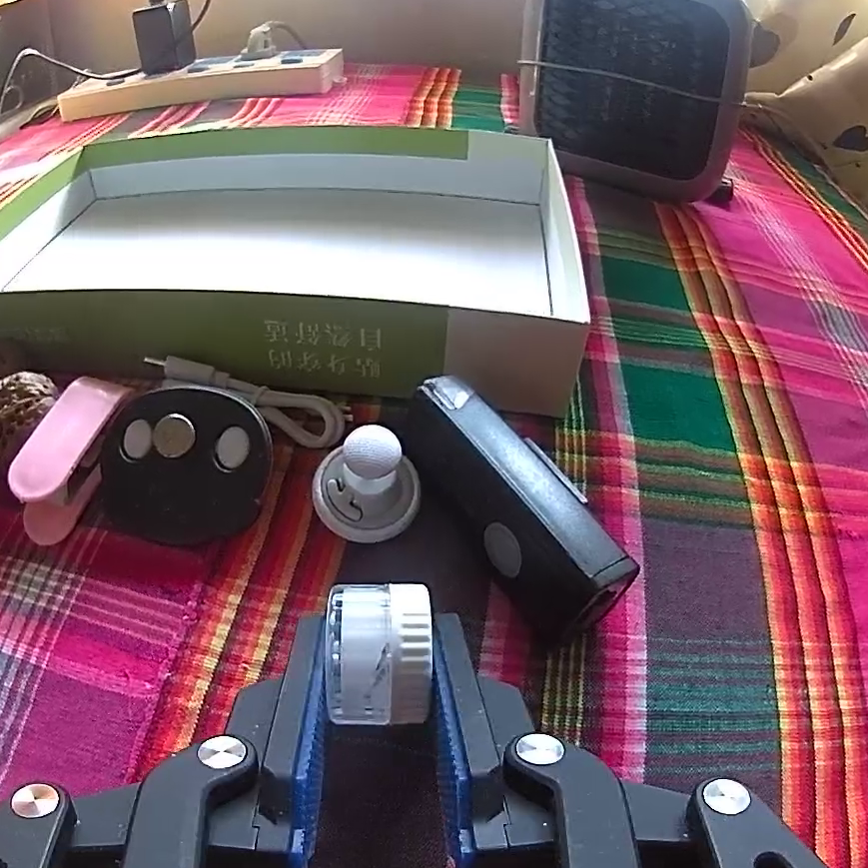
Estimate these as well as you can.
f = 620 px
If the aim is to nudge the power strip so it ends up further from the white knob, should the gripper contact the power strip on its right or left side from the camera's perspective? right
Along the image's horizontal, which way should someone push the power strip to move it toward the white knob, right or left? right
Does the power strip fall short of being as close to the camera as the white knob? yes
